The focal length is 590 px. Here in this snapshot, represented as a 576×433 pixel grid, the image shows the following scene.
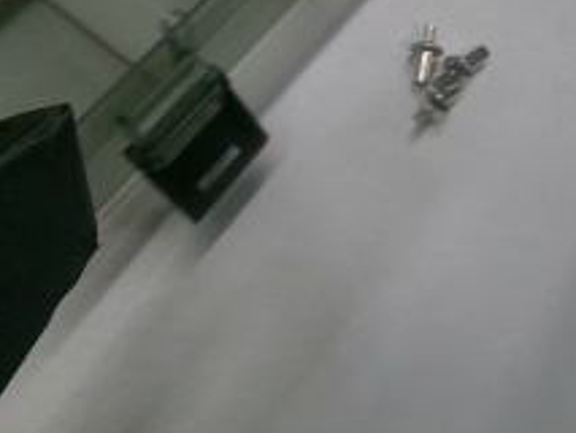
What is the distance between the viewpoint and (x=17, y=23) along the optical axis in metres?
0.15

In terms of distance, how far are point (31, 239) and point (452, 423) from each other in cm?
10.3

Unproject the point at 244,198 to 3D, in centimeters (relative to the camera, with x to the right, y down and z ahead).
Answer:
(-1.0, -0.5, 14.7)

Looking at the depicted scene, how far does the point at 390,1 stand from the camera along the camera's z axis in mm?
163

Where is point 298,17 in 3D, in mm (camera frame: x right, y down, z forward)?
(3, -55, 160)

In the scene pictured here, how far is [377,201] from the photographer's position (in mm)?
149

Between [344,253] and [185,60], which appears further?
[344,253]

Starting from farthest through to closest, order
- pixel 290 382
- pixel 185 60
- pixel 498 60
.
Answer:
pixel 498 60, pixel 290 382, pixel 185 60

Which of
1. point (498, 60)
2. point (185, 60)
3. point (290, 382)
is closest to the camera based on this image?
point (185, 60)

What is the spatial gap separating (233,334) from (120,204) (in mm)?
42

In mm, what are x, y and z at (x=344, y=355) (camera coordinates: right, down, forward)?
(14, 32, 139)

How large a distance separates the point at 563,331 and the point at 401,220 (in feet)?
0.16

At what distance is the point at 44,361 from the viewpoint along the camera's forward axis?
13.6cm

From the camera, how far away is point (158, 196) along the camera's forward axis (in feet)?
0.48

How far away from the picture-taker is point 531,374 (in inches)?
5.54

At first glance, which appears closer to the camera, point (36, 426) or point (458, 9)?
point (36, 426)

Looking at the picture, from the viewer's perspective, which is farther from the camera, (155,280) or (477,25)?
(477,25)

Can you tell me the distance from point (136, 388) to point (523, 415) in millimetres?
90

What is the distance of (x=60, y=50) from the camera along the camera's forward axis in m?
0.15

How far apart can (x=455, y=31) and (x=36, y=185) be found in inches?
4.94

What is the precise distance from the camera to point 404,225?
0.484ft

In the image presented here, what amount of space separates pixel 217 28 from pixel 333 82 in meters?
0.04

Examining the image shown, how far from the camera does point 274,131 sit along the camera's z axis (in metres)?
0.15
